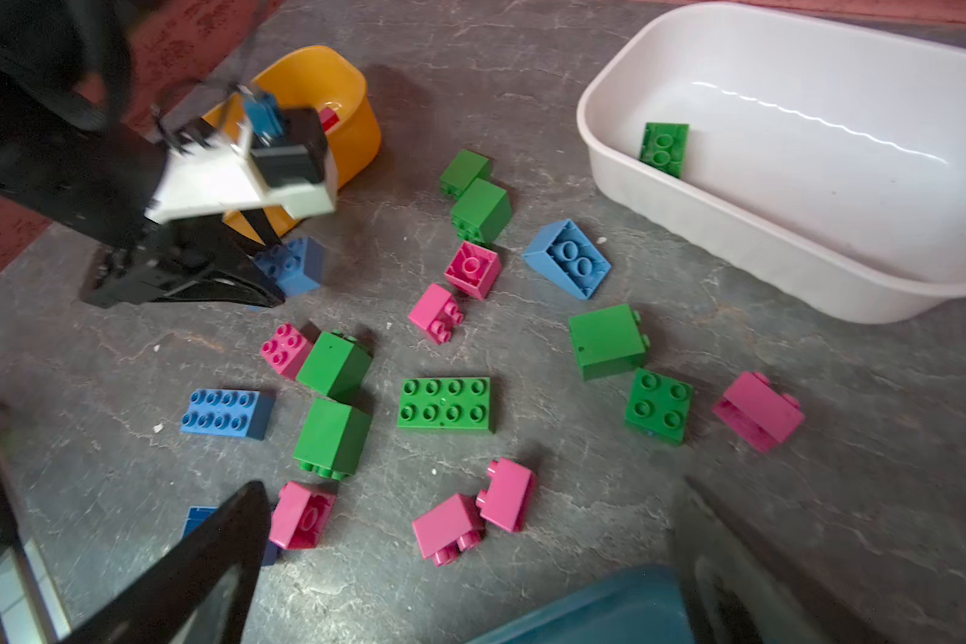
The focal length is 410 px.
1. Camera frame question: should the TCP go up or down to point at the white bin near (865, 182)?
up
2. Determine the axial distance between the fingertips and the pink brick near (764, 415). Say it as you would aloud.
ninety-five millimetres
3. How far must the end effector move forward until its tips are level with the white bin near (865, 182)? Say it as you would aloud.
two hundred fourteen millimetres
4. Right or left: which way to slide the gripper toward the white bin near (865, 182)?
right
5. The small green brick near (440, 402): left or right of the hand?
left
